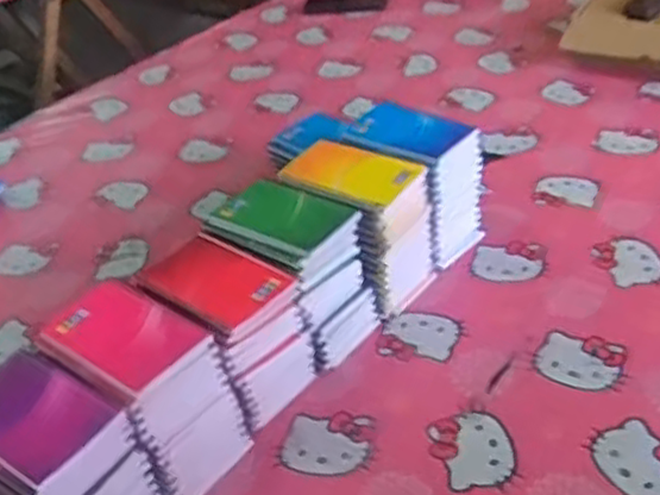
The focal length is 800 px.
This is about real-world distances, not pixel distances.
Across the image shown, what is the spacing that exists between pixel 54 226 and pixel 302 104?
0.50 m

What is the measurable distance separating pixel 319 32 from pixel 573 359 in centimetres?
100.9

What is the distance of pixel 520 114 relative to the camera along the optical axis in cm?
128.2

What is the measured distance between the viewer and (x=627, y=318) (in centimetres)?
85.7

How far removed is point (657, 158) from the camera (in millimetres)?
1149

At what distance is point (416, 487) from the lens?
70.0cm

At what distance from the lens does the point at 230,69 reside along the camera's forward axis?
4.866ft

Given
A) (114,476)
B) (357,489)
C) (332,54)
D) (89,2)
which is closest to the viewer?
(114,476)

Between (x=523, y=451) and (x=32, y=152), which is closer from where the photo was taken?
(x=523, y=451)

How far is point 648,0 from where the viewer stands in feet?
4.90

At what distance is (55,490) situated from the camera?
569 millimetres

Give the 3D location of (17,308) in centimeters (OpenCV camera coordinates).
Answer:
(-37.6, 7.4, 96.2)

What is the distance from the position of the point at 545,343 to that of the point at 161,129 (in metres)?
0.76

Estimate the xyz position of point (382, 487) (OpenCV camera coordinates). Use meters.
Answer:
(0.046, 0.210, 0.703)

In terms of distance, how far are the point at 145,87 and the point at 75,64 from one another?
1.45 metres

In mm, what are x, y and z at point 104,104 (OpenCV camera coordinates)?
(-399, -253, 1415)

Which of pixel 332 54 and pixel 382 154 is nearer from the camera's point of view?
pixel 382 154

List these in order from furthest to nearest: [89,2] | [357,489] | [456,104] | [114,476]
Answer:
1. [89,2]
2. [456,104]
3. [357,489]
4. [114,476]

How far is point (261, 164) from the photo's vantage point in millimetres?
1220

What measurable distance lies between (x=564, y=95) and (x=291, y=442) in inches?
32.46

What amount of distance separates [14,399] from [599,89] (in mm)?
1064

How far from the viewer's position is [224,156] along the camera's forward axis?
1.27 meters

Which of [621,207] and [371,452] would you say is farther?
[621,207]
